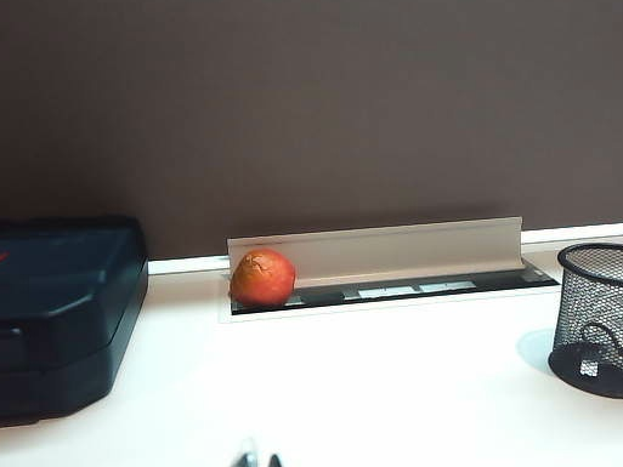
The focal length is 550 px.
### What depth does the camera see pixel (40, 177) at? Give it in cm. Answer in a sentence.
Seen from the camera, pixel (40, 177) lies at a depth of 63.1 centimeters.

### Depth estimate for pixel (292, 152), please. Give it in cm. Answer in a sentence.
The estimated depth of pixel (292, 152) from the camera is 66.2 centimeters.

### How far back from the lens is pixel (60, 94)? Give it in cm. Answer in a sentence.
Pixel (60, 94) lies at roughly 60.6 centimeters from the camera.

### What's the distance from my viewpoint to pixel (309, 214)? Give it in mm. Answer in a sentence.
The depth of pixel (309, 214) is 692 millimeters.

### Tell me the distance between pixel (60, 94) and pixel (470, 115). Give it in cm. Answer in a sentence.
A straight line from pixel (60, 94) to pixel (470, 115) would be 47.0 centimeters long.

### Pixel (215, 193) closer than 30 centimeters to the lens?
Nope

